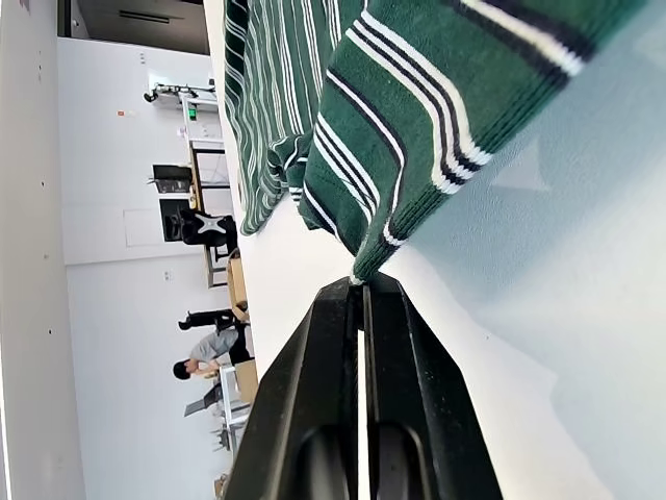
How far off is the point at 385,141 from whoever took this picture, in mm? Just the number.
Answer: 96
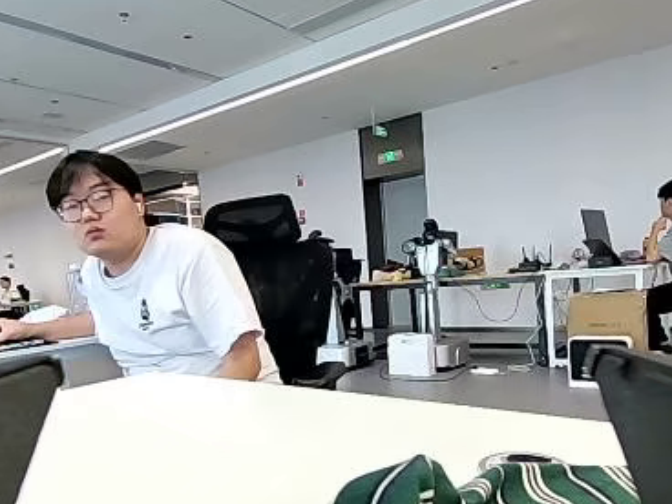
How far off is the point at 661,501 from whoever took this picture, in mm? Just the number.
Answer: 73
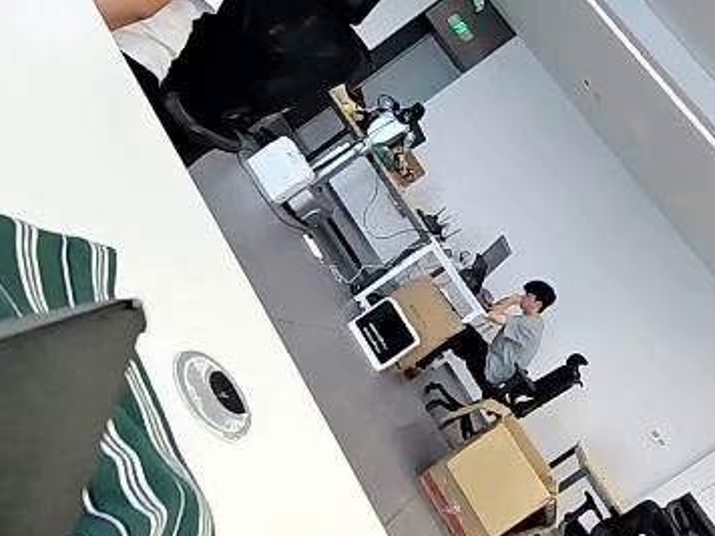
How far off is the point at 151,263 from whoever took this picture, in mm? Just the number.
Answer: 440
